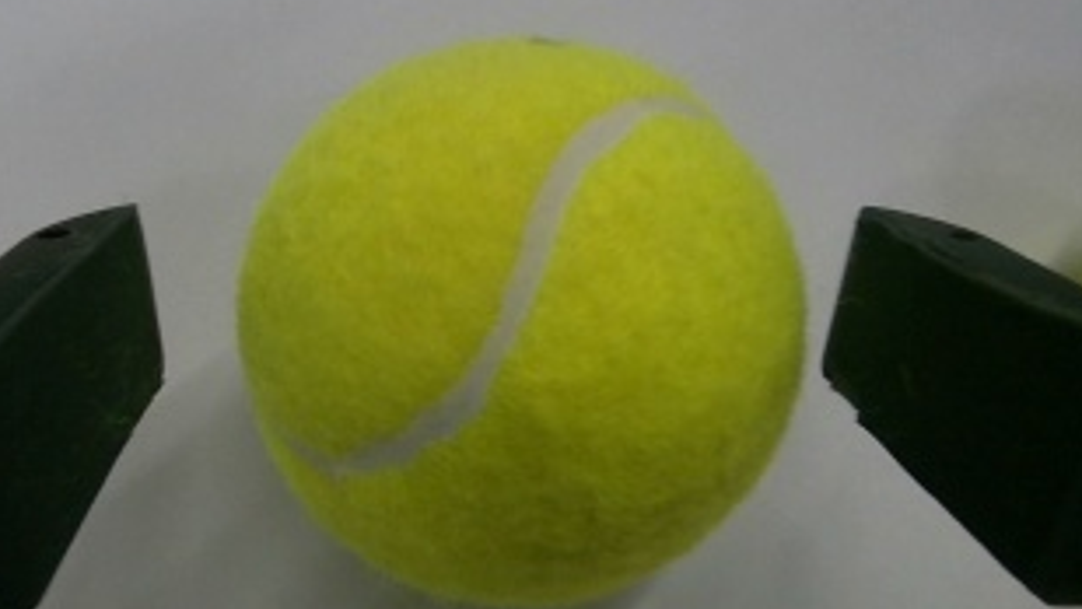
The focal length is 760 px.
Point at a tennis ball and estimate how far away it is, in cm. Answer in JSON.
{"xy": [523, 306], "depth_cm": 6.3}
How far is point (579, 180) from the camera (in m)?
0.065
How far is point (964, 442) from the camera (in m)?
0.077
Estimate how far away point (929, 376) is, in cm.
8.1
